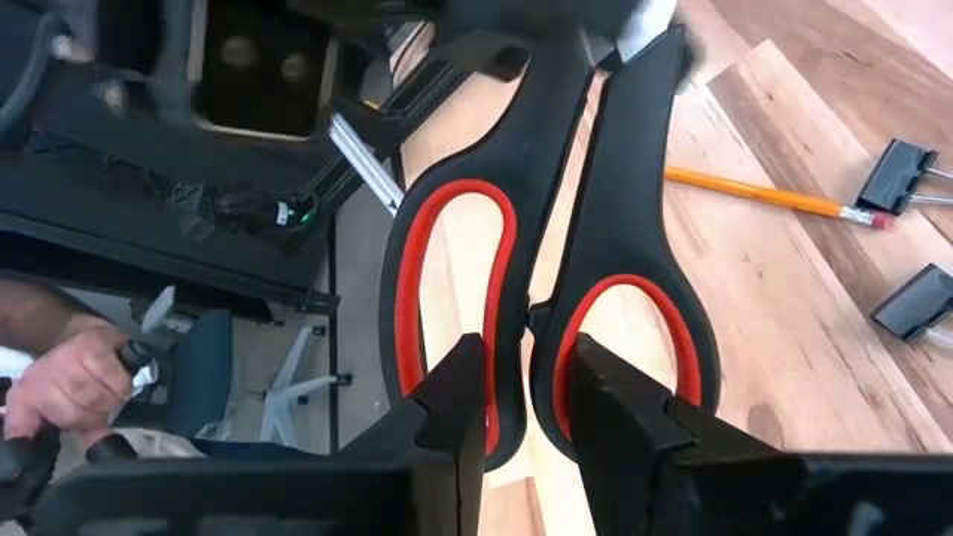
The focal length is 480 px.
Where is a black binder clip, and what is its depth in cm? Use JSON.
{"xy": [904, 166], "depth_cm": 23.1}
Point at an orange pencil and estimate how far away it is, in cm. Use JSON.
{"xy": [782, 198], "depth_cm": 27.0}
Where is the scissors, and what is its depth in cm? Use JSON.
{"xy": [617, 252], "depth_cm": 9.4}
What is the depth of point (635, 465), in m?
0.066
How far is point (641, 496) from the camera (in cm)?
6.5
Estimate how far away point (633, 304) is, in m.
0.321
